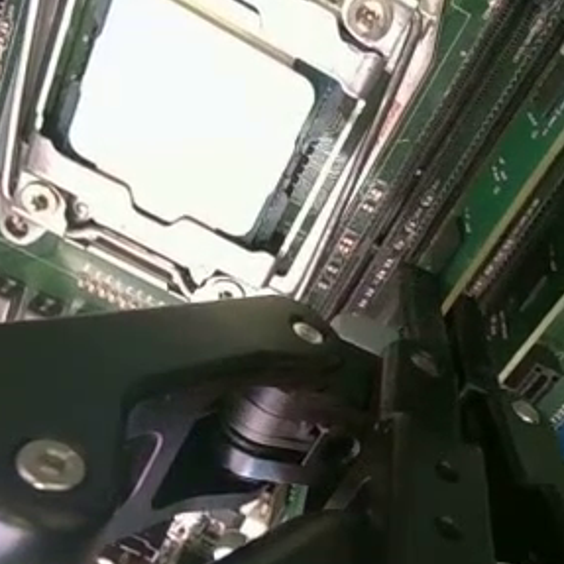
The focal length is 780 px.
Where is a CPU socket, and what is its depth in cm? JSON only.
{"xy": [228, 67], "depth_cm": 15.2}
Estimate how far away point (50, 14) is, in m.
0.153
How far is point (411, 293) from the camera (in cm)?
15.4
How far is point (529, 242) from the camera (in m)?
0.167
